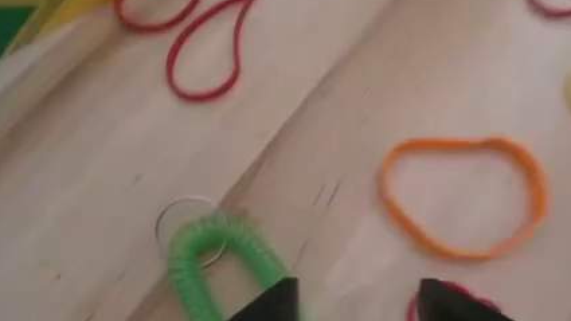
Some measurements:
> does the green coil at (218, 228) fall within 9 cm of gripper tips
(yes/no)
yes
